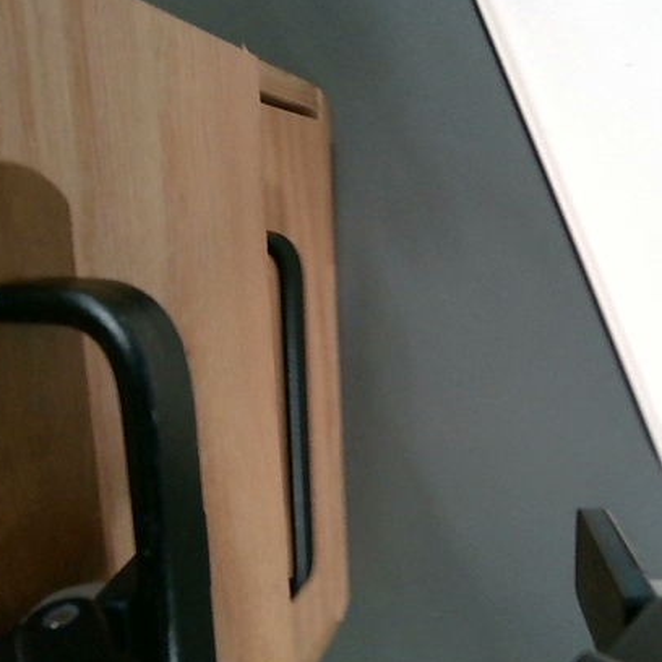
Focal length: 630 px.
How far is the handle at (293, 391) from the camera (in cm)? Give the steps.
Physical size ≈ 15.7 cm
Opposite edges: (283, 236), (306, 580)
Size in pixels = sqrt((306 - 283)^2 + (580 - 236)^2) = 345 px
Depth = focal length * physical size / size in pixels = 630 * 15.7 / 345 = 28.7 cm
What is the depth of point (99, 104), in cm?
16.5
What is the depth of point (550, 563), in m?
0.392
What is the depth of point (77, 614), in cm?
10.1
